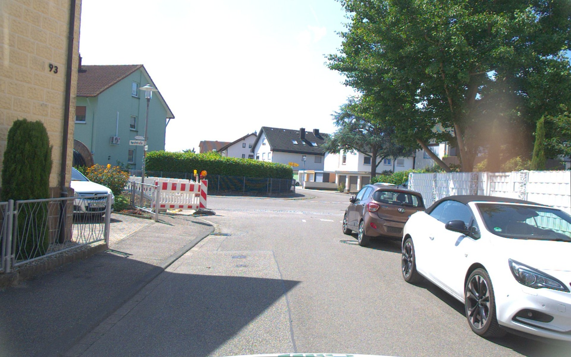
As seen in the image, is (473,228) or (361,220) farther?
(361,220)

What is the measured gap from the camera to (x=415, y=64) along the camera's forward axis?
14.4 meters

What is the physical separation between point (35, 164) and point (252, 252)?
439 cm

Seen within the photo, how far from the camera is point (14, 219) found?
705 cm

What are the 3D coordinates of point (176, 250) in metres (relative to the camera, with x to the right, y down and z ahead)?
(-2.26, 1.41, 9.51)

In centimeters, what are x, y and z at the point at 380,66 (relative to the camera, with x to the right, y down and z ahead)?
(288, -332, 1534)

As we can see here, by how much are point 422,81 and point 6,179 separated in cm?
1175

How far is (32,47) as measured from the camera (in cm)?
795

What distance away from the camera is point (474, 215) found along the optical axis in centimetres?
604

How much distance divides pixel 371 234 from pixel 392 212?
0.72m

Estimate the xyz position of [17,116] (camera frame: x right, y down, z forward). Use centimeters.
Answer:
(-441, -91, 775)

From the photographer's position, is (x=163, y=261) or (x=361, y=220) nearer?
(x=163, y=261)

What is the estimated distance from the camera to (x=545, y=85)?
485 inches

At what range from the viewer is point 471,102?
54.3 ft

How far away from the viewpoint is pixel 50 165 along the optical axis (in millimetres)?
8448

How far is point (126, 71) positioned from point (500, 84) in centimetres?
3199

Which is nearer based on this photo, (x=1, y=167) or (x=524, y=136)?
(x=1, y=167)

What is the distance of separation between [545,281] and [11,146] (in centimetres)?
712

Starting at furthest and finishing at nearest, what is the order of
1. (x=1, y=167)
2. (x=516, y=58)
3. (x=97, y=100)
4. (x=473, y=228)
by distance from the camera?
(x=97, y=100)
(x=516, y=58)
(x=1, y=167)
(x=473, y=228)

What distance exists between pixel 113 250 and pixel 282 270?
3.15m

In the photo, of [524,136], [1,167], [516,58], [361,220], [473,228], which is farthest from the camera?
[524,136]

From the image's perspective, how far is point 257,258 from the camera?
9023mm

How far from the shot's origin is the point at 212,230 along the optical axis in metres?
13.6
